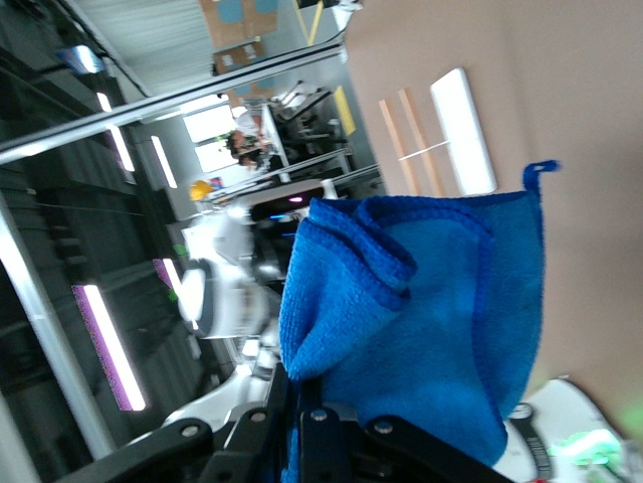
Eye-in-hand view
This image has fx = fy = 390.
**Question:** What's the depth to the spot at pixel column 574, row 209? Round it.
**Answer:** about 57 centimetres

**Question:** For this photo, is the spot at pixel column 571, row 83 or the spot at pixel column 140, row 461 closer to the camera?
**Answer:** the spot at pixel column 140, row 461

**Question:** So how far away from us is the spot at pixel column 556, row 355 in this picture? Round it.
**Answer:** about 74 centimetres

